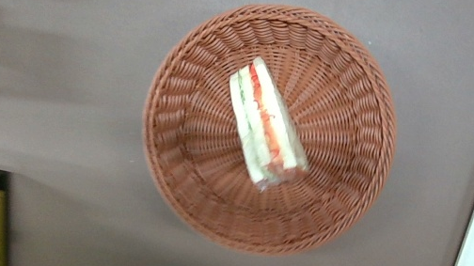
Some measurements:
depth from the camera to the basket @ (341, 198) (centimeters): 46.1
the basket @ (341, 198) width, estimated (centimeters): 29.0
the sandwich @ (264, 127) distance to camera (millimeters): 369
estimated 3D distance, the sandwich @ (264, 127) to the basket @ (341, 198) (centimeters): 15.5
